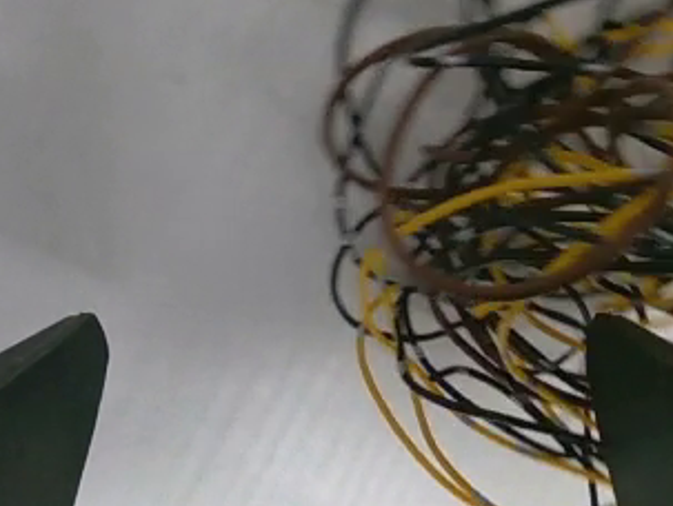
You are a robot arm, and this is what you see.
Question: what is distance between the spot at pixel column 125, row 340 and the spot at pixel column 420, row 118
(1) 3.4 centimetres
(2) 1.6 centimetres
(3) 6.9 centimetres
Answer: (3)

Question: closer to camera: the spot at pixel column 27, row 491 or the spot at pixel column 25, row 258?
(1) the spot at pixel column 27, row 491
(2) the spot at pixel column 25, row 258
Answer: (1)

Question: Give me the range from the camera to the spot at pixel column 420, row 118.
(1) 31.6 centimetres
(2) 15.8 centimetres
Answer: (2)

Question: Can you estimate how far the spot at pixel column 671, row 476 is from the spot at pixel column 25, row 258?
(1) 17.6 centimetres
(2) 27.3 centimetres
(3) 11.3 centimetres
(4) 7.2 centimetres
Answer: (3)

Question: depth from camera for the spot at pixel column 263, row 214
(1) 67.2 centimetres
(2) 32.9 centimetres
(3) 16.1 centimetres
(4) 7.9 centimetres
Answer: (3)

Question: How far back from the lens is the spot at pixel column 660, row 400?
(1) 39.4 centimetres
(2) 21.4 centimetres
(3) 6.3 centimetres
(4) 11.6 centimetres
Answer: (4)

